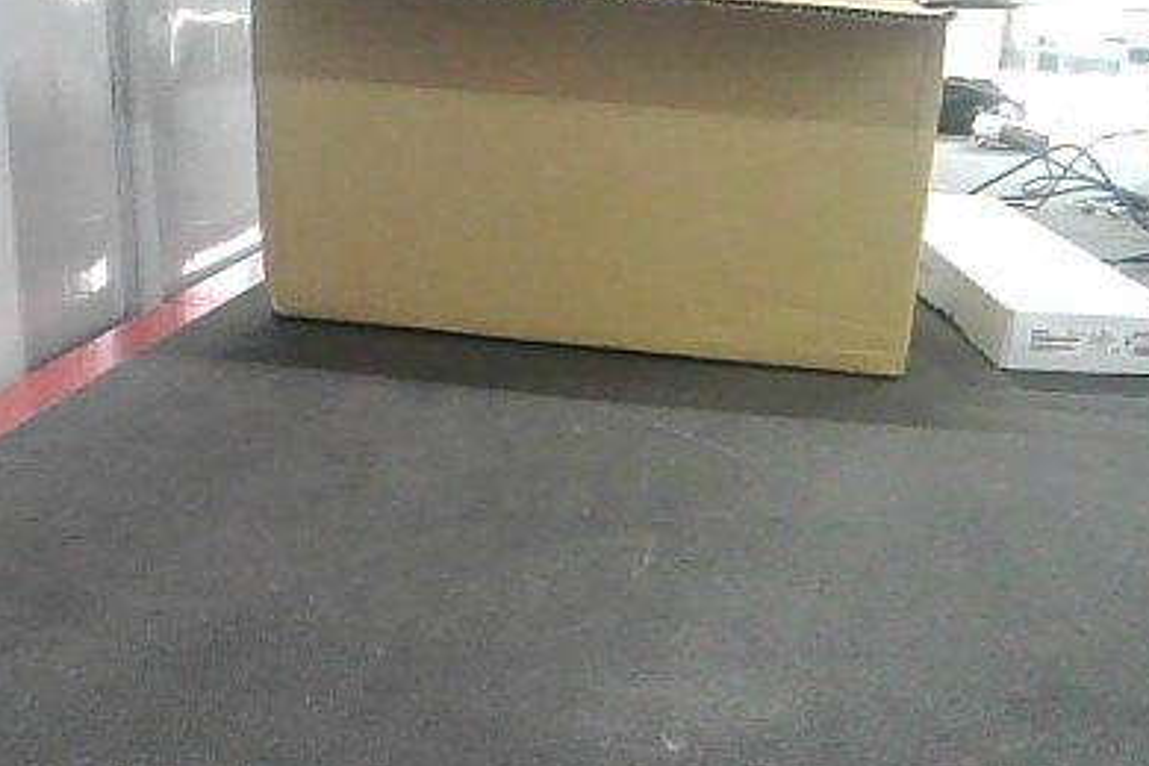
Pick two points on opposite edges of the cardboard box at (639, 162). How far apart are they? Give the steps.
True size ≈ 45.4 cm
Opposite edges: (259, 126), (927, 191)
Apparent size = √((927 − 259)² + (191 − 126)²) = 671 px
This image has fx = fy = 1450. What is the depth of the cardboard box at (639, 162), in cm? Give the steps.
Distance = focal length × true size / apparent size = 1450 × 45.4 / 671 = 98.1 cm
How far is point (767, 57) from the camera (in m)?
0.944
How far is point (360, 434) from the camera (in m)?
0.815
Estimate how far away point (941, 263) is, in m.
1.239
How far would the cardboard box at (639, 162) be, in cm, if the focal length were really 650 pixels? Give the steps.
Distance = focal length × true size / apparent size = 650 × 45.4 / 671 = 44.0 cm
